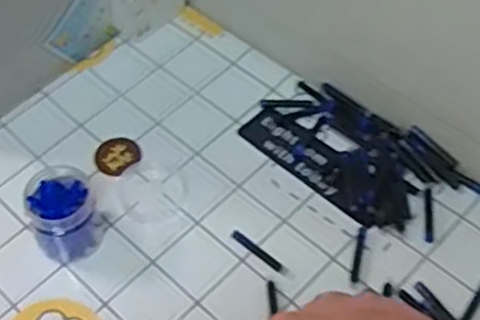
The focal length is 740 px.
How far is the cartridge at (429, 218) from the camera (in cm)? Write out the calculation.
Edges: (428, 187), (429, 243)
Real span ≈ 4.3 cm
Span in pixels = √((429 - 428)² + (243 - 187)²) = 56 px
Distance = focal length × real span / span in pixels = 740 × 4.3 / 56 = 56.8 cm
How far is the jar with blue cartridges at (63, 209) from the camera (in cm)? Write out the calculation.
Edges: (45, 169), (80, 259)
Real span ≈ 7.3 cm
Span in pixels = √((80 - 45)² + (259 - 169)²) = 97 px
Distance = focal length × real span / span in pixels = 740 × 7.3 / 97 = 55.7 cm
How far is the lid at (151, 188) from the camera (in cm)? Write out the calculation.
Edges: (116, 191), (185, 191)
Real span ≈ 5.6 cm
Span in pixels = 185 - 116 = 69 px
Distance = focal length × real span / span in pixels = 740 × 5.6 / 69 = 60.1 cm
